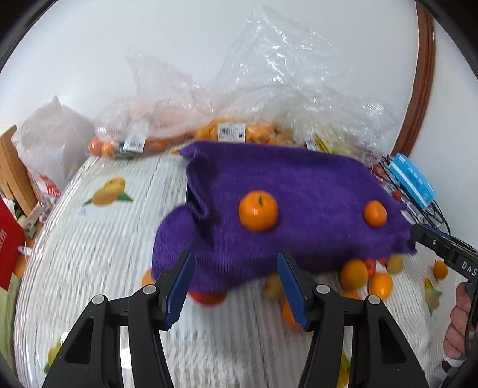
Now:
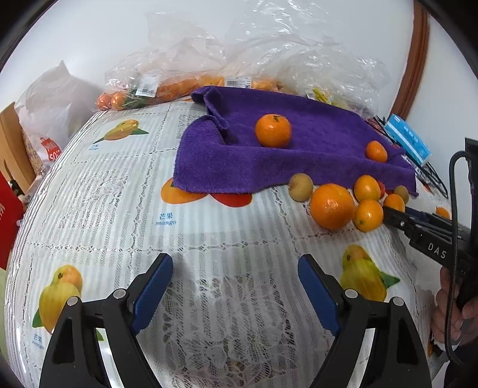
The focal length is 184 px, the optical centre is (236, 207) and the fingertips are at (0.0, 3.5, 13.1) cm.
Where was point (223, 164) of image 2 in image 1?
[195, 271]
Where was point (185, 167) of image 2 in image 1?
[159, 269]
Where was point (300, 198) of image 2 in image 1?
[274, 299]
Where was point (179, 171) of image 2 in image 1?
[154, 270]
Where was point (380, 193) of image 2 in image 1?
[367, 276]
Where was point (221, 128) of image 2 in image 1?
[199, 218]
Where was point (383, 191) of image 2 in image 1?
[373, 270]
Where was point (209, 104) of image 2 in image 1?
[191, 179]
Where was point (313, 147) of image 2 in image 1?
[303, 220]
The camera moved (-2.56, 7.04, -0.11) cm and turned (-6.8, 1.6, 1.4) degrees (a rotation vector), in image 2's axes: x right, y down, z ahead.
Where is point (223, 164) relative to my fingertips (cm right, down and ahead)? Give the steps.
In image 1: (195, 271)
Lens distortion: small
Corrected for the turn = (195, 271) rotated by (6.8, -1.6, -1.4) degrees = (192, 249)
Shift in y = 249 - 164 = 85 px
Pixels from centre = 249 - 207 = 42 px
Depth = (focal length * move down - pixels from centre * move ahead) / shift = (184 * 7.04 - 42 * (-0.11)) / 85 = (1295.36 - (-4.62)) / 85 = 1299.98 / 85 = 15.3 cm
Right of the camera = (x - centre x) * depth / focal length = (223 - 236) * 15.3 / 184 = -1.1 cm
Down from the camera = (y - centre y) * depth / focal length = (164 - 207) * 15.3 / 184 = -3.6 cm
Offset = (right, down, depth) - fingertips = (-1.1, -3.6, 15.3) - (0.0, 3.5, 13.1) = (-1.1, -7.1, 2.2) cm
Between the fingers? no
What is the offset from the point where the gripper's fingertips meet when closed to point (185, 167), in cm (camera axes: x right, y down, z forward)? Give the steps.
In image 1: (159, 269)
Lens distortion: too large to triangulate
Estimated depth ~ 15.1 cm
Right of the camera ~ -4.4 cm
Down from the camera ~ -3.4 cm
Offset = (right, down, depth) - fingertips = (-4.4, -3.4, 15.1) - (0.0, 3.5, 13.1) = (-4.4, -6.9, 2.0) cm
Between the fingers? no
